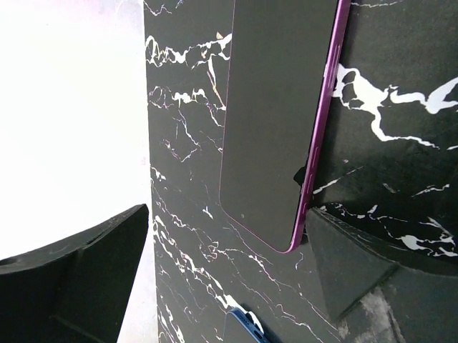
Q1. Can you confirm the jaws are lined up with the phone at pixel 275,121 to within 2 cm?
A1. no

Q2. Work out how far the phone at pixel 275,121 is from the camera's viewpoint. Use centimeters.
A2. The camera is 15.4 cm from the phone at pixel 275,121.

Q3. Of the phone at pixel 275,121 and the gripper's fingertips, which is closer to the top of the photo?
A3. The phone at pixel 275,121 is closer to the top edge than the gripper's fingertips.

